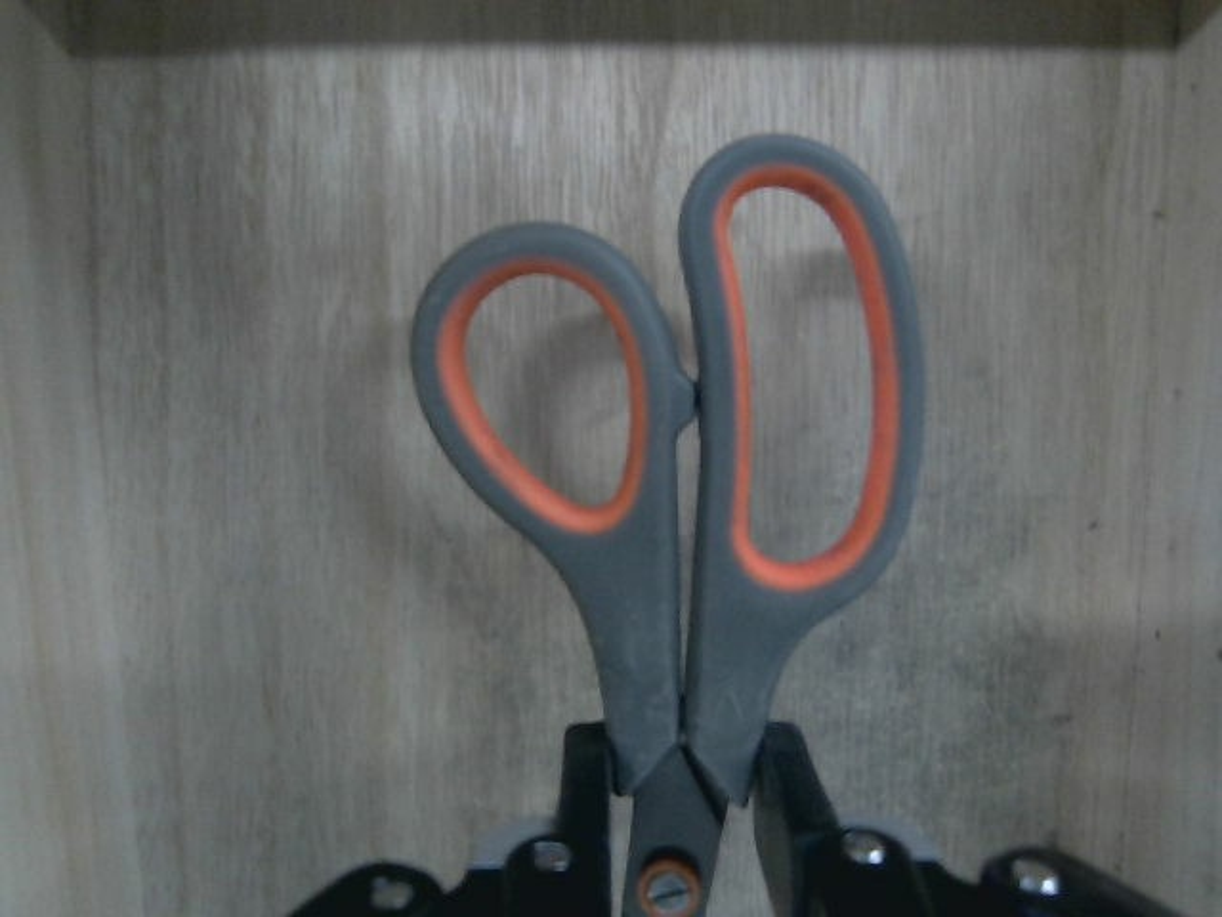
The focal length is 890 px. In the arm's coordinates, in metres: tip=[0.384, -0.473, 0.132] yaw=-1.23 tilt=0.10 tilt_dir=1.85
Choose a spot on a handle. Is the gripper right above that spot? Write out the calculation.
Handle: pixel (757, 602)
Spot straight below the gripper: (681, 781)
Gap right in the picture: about 0.013 m
Gap up in the picture: about 0.039 m
Picture right, in the arm's axes = (cos(yaw), sin(yaw)) = (cos(-1.23), sin(-1.23)) = (0.334, -0.942)
Picture up, in the arm's axes = (-sin(yaw), cos(yaw)) = (0.942, 0.334)
Move = gap right * picture right + gap up * picture up = 0.013 * (0.334, -0.942) + 0.039 * (0.942, 0.334) = (0.041, 0.001) m
New position = tip + move = (0.384, -0.473) + (0.041, 0.001) = (0.425, -0.472) m
Distance to move = sqrt(0.041^2 + 0.001^2) = 0.041 m
Lined up (within 0.02 m)? 0.041 >= 0.02, so no
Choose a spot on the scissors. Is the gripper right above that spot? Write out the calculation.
Scissors: pixel (684, 725)
Spot straight below the gripper: (681, 781)
Gap right in the picture: about 0.001 m
Gap up in the picture: about 0.019 m
Picture right, in the arm's axes = (cos(yaw), sin(yaw)) = (cos(-1.23), sin(-1.23)) = (0.334, -0.942)
Picture up, in the arm's axes = (-sin(yaw), cos(yaw)) = (0.942, 0.334)
Move = gap right * picture right + gap up * picture up = 0.001 * (0.334, -0.942) + 0.019 * (0.942, 0.334) = (0.018, 0.005) m
New position = tip + move = (0.384, -0.473) + (0.018, 0.005) = (0.402, -0.468) m
Distance to move = sqrt(0.018^2 + 0.005^2) = 0.019 m
Lined up (within 0.02 m)? 0.019 < 0.02, so yes
